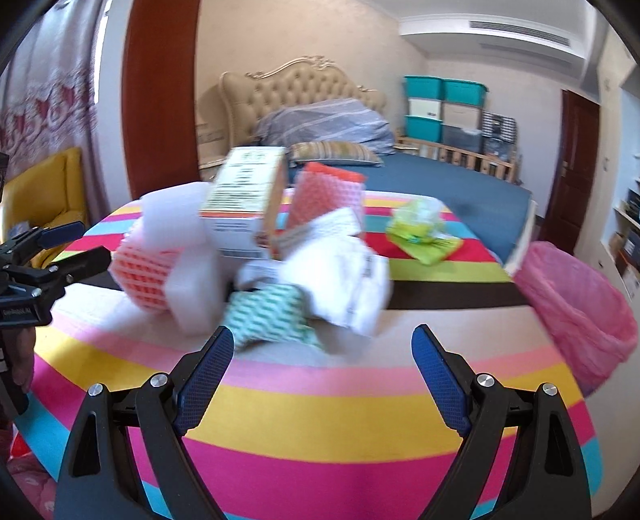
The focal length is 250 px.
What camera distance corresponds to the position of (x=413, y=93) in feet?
9.11

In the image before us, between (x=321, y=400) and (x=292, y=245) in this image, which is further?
(x=292, y=245)

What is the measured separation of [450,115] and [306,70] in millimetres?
1957

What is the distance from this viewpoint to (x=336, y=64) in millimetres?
2081

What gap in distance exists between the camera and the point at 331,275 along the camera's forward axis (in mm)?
174

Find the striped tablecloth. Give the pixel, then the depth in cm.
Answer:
(321, 405), 13.7 cm

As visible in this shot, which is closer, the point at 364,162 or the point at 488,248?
the point at 488,248

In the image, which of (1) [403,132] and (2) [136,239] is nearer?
(2) [136,239]

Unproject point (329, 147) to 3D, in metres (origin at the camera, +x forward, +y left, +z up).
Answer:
(1.395, -0.056, 0.678)

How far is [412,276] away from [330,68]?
267.0 cm

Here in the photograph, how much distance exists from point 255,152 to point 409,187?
100.0cm

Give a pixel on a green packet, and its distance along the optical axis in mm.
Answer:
(422,231), 248 mm

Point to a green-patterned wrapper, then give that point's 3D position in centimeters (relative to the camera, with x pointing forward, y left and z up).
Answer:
[272,316], at (16.1, 3.1, -3.7)

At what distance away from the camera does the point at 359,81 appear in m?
2.37

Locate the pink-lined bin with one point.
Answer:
(580, 308)

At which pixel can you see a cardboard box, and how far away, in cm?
[244,195], 17.0 cm

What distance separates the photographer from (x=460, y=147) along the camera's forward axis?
2.62 m

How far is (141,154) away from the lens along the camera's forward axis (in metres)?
0.61

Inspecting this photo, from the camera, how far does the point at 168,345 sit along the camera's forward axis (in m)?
0.17

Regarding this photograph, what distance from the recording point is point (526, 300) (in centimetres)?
21.1

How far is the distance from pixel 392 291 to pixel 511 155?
3.22m

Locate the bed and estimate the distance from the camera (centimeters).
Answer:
[442, 179], 127.9 centimeters

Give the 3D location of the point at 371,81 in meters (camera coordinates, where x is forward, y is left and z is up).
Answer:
(2.473, -0.631, 2.216)
